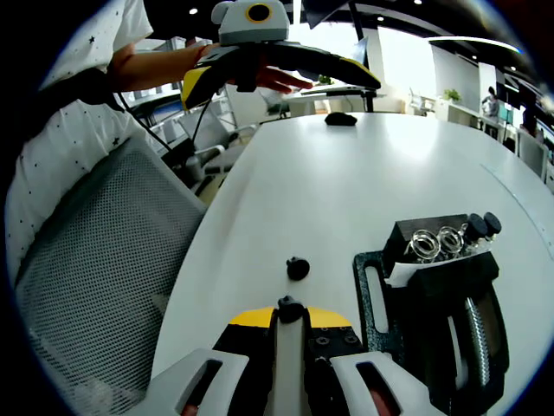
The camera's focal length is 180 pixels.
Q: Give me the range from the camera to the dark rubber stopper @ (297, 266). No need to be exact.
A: It's roughly 14 cm from the lens.
